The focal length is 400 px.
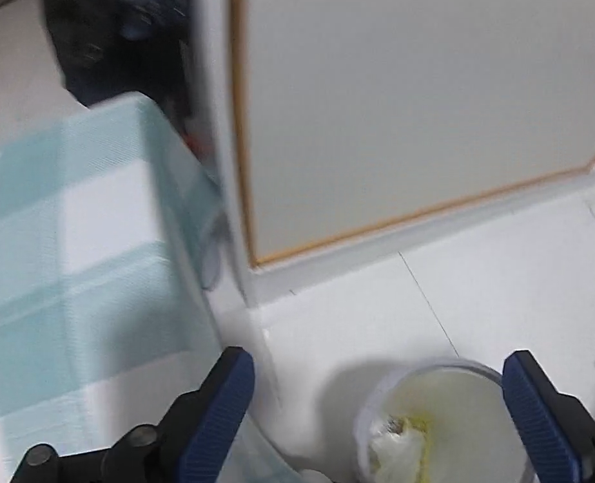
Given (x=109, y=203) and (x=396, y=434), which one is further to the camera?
(x=396, y=434)

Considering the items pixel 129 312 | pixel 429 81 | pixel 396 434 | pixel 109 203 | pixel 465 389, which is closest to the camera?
pixel 129 312

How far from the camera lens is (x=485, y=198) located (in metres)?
0.66

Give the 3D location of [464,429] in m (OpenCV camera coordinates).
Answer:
(0.228, 0.271, 0.483)

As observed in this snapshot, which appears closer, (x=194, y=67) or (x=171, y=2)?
(x=171, y=2)

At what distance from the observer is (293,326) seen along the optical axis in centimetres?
65.9

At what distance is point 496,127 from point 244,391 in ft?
1.70

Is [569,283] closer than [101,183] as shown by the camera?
No

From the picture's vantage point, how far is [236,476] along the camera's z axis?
16.9 cm

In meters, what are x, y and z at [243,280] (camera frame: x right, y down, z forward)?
(-0.080, 0.057, 0.583)

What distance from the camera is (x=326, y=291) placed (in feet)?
2.28

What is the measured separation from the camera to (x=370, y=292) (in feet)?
2.28

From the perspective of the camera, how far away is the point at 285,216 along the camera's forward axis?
50.0cm

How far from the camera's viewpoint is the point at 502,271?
722mm

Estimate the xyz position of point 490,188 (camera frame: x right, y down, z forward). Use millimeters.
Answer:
(345, -100, 652)

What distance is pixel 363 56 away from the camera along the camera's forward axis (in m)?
0.32

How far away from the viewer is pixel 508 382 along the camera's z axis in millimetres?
94

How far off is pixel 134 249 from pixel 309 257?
381mm

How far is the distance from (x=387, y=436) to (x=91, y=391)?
1.503 feet

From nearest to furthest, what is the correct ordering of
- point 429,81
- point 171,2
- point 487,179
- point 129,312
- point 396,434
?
point 129,312 < point 171,2 < point 429,81 < point 396,434 < point 487,179

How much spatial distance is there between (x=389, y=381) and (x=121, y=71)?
0.44 metres

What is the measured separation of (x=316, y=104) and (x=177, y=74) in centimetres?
20.2

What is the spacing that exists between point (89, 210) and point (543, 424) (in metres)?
0.27
